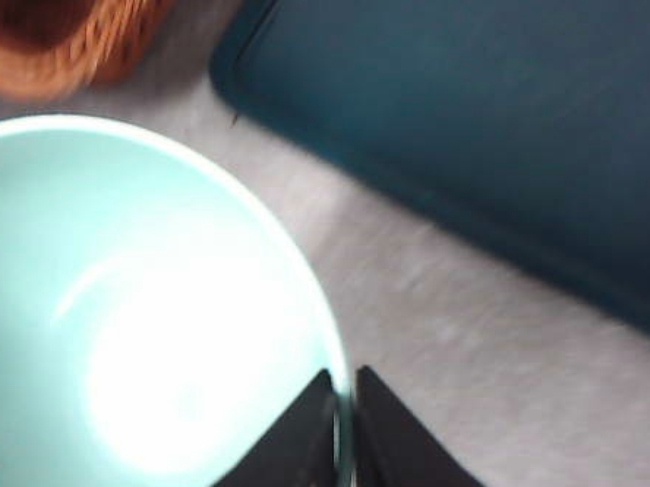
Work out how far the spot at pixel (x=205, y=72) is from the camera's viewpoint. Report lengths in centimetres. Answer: 33.2 centimetres.
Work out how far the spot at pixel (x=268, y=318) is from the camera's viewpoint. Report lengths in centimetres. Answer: 16.2 centimetres.
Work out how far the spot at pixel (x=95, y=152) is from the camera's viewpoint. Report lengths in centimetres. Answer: 14.3 centimetres.
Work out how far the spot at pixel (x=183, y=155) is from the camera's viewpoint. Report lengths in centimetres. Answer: 13.0 centimetres.
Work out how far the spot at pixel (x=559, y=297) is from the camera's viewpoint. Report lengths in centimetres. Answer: 27.9 centimetres.
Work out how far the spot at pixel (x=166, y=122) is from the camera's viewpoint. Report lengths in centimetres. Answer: 33.0 centimetres.
